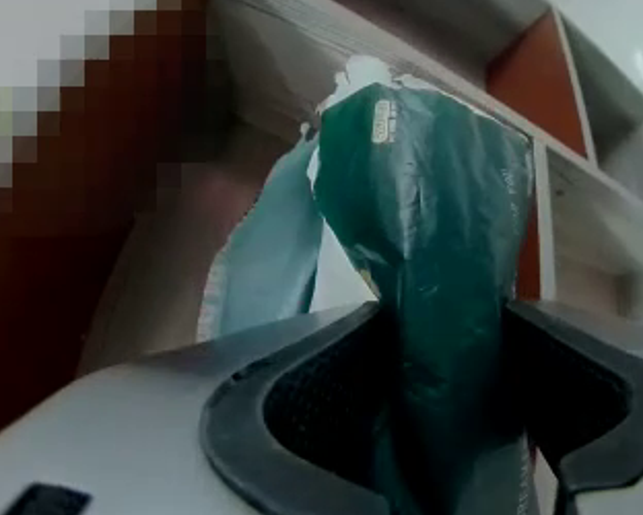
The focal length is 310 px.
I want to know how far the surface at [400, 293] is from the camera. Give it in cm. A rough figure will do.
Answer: 10 centimeters
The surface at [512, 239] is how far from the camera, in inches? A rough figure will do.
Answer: 4 inches
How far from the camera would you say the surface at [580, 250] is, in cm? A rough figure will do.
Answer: 28 centimeters
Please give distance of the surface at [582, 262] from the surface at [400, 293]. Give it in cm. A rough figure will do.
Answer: 36 centimeters
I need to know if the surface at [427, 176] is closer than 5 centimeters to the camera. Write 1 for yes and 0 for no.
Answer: 0
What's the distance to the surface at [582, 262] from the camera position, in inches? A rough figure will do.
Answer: 12 inches
